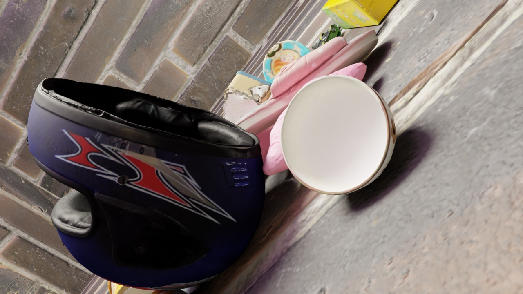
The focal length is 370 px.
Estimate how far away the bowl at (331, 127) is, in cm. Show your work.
Edges: (338, 74), (338, 194)
True size ≈ 12.0 cm
Apparent size = 194 - 74 = 120 px
Distance = focal length * true size / apparent size = 370 * 12.0 / 120 = 37.0 cm
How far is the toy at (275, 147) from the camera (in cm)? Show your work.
Edges: (357, 63), (265, 174)
True size ≈ 19.7 cm
Apparent size = sqrt((357 - 265)^2 + (174 - 63)^2) = 144 px
Distance = focal length * true size / apparent size = 370 * 19.7 / 144 = 50.6 cm
